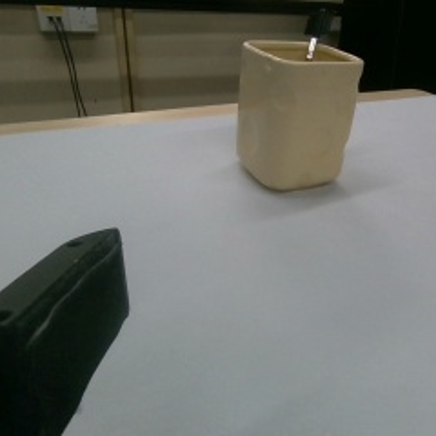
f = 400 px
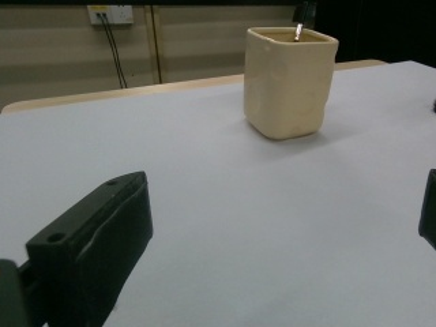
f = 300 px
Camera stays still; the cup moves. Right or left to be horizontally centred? Left.
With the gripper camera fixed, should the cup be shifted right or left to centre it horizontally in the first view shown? Left.
